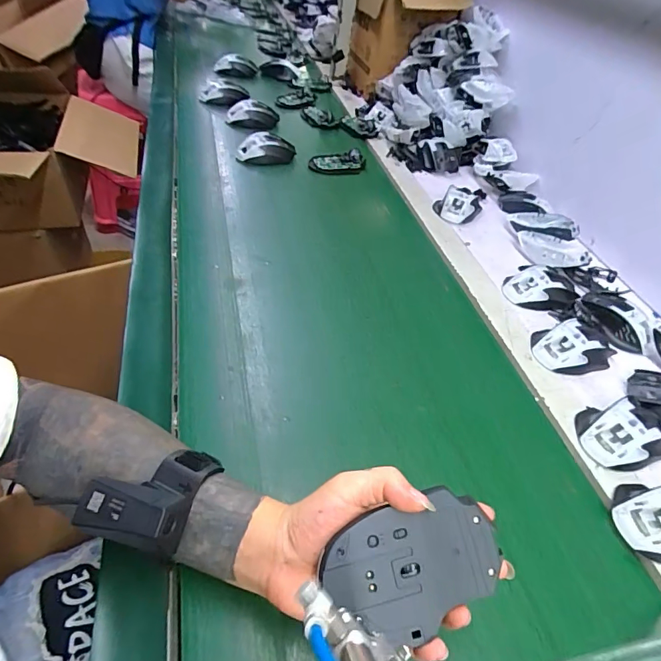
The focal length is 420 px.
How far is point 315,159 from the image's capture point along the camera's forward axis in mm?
845

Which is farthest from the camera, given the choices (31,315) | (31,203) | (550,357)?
(31,203)

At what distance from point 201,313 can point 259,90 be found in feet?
2.602

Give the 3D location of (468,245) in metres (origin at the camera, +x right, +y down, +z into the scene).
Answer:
(0.235, -0.145, 0.724)

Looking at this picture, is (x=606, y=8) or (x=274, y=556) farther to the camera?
(x=606, y=8)

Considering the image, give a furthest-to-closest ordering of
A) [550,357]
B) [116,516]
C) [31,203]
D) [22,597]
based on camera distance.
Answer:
[31,203] → [550,357] → [22,597] → [116,516]

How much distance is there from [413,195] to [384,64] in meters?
0.572

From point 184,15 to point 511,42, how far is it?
1.130m

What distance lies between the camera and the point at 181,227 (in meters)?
0.654

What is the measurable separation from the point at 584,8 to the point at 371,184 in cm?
49.5

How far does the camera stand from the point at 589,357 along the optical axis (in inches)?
20.88

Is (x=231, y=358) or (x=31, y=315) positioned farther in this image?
(x=31, y=315)

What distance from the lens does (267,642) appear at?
0.312m

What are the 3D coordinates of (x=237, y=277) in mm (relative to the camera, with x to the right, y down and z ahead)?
(-125, -71, 572)

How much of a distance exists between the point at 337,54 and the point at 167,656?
4.456ft

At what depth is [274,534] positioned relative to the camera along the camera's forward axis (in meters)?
0.278

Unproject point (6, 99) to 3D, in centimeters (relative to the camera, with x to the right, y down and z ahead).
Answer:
(-88.2, -63.0, 115.6)

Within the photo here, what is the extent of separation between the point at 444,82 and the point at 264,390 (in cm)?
86.7

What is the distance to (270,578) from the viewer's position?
0.271 m

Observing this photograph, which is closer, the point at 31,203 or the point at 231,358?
the point at 231,358

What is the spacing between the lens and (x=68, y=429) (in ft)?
1.029

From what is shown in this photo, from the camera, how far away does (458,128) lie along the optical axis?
925 mm

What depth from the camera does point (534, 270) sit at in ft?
2.073
